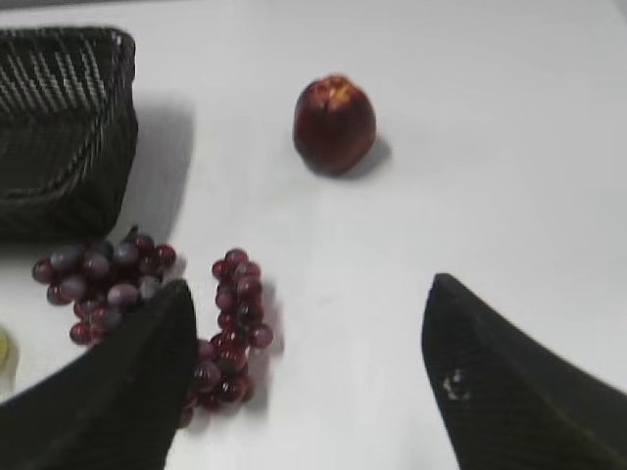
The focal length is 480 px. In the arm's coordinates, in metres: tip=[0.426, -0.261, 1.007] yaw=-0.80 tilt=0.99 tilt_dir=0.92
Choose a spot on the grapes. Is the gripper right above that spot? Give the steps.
Grapes: pixel (122, 296)
Spot straight below the gripper: (377, 432)
Error right in the image ≈ -0.152 m
Error up in the image ≈ 0.079 m
Image right, in the arm's axes = (cos(yaw), sin(yaw)) = (cos(-0.80), sin(-0.80)) = (0.697, -0.717)
Image up, in the arm's axes = (-sin(yaw), cos(yaw)) = (0.717, 0.697)
Move = error right * image right + error up * image up = -0.152 * (0.697, -0.717) + 0.079 * (0.717, 0.697) = (-0.049, 0.164) m
New position = tip + move = (0.426, -0.261) + (-0.049, 0.164) = (0.377, -0.097) m
Length of the move = sqrt((-0.049)^2 + 0.164^2) = 0.171 m
Lined up (within 0.02 m)? 0.171 >= 0.02, so no
